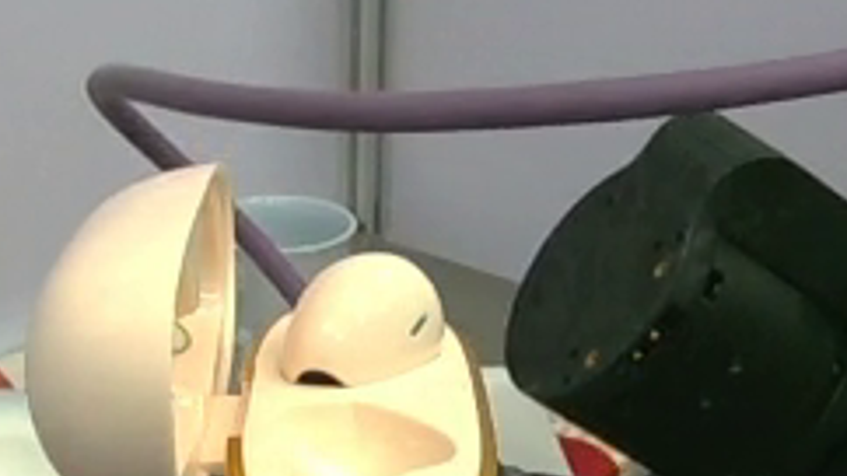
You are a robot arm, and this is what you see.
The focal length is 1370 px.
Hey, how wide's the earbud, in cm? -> approx. 1.4 cm
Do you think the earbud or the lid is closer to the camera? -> the lid
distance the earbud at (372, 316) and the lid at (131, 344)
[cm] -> approx. 2.9 cm
